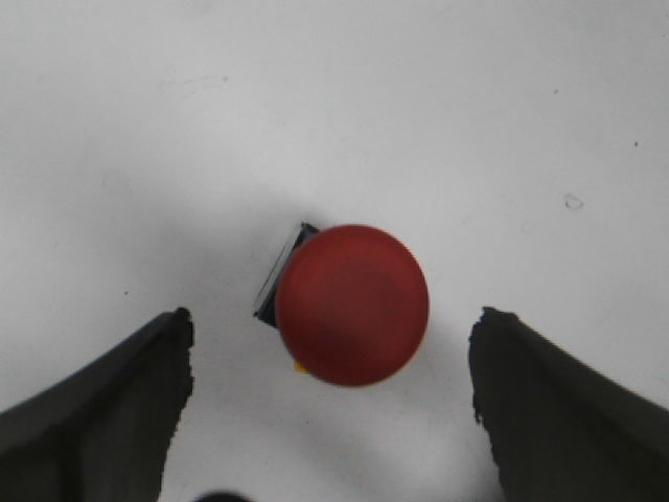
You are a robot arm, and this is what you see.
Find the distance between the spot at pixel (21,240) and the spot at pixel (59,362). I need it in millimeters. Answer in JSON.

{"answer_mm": 44}

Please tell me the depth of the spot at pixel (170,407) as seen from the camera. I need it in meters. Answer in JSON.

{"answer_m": 0.110}

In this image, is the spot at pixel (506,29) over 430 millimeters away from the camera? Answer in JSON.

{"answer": false}

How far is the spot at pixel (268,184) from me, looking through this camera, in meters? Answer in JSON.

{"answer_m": 0.197}

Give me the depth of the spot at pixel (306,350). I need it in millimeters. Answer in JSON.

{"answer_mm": 121}

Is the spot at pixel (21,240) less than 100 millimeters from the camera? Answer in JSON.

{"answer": false}

